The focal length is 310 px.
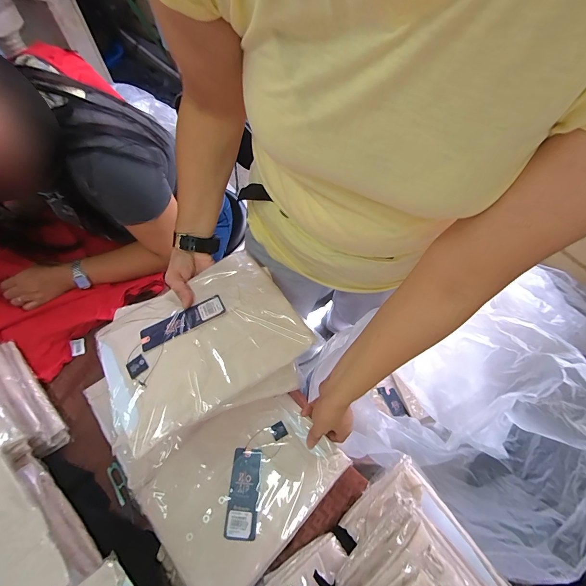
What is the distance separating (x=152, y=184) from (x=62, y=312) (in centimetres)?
32.6

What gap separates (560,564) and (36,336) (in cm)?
102.4

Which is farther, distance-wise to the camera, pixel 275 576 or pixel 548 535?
pixel 548 535

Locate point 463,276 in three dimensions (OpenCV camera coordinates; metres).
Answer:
(0.172, -0.016, 0.312)

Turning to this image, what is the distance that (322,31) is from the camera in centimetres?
19.1

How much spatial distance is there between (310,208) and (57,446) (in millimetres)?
584

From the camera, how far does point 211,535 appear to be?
1.505ft

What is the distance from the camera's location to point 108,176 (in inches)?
20.69

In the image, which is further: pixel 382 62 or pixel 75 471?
pixel 75 471

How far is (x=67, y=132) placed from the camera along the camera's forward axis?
0.49 metres

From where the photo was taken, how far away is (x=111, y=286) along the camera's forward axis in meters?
0.67

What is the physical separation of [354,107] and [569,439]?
0.72 m

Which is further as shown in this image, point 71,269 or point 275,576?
point 71,269

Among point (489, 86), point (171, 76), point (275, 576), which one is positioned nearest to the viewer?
point (489, 86)

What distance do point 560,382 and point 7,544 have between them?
2.865 feet

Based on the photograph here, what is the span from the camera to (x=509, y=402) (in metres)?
0.62

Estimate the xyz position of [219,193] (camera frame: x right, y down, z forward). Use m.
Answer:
(-0.110, -0.148, 0.459)

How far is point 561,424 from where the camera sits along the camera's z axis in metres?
0.58

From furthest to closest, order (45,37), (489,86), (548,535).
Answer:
(45,37), (548,535), (489,86)

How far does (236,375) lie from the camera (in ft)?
1.31

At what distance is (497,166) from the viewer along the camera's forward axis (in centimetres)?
21.6

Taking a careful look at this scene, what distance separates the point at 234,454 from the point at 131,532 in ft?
0.66

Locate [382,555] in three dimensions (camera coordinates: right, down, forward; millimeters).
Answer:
(102, 299, 352)
